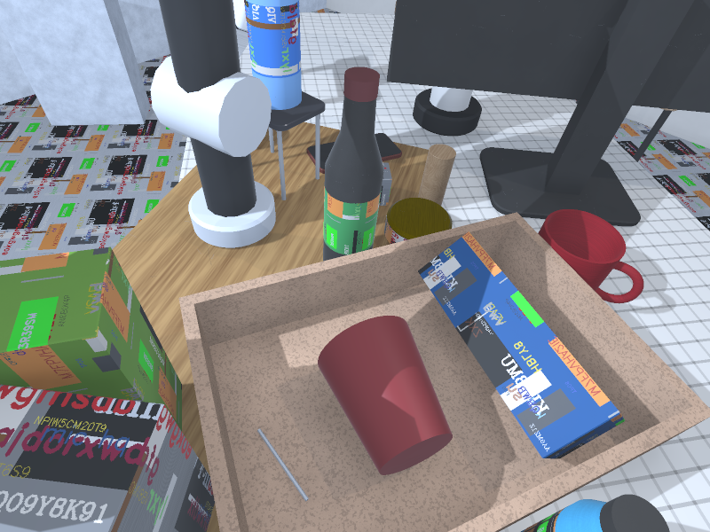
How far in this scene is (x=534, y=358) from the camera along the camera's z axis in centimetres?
34.5

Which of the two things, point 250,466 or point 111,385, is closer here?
point 111,385

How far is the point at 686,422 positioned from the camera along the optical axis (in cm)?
33.0

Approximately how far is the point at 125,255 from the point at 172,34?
0.263m

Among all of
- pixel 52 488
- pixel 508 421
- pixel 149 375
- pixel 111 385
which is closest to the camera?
pixel 52 488

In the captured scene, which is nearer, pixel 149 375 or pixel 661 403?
pixel 149 375

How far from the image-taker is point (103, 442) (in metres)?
0.203

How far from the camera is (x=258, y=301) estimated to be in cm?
40.6

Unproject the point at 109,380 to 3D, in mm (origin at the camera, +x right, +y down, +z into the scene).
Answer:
(-147, 69, 250)

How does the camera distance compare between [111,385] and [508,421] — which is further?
[508,421]

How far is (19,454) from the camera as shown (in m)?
0.197

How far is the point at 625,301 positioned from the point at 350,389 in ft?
1.119

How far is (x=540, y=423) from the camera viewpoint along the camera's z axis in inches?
12.85

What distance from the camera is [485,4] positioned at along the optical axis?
1.572ft

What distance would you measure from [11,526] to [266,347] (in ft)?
0.851

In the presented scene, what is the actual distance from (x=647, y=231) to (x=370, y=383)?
516mm

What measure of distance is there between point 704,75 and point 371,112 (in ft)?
1.515

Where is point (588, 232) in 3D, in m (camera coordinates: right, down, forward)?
(0.282, -0.040, 0.503)

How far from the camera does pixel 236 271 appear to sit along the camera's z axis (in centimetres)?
49.9

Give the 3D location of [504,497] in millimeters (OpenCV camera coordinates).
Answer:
(126, 195, 351)

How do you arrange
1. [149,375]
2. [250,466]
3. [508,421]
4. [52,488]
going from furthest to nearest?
[508,421]
[250,466]
[149,375]
[52,488]

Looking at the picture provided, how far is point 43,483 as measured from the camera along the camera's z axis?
19.0 centimetres

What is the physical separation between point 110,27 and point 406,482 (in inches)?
83.69
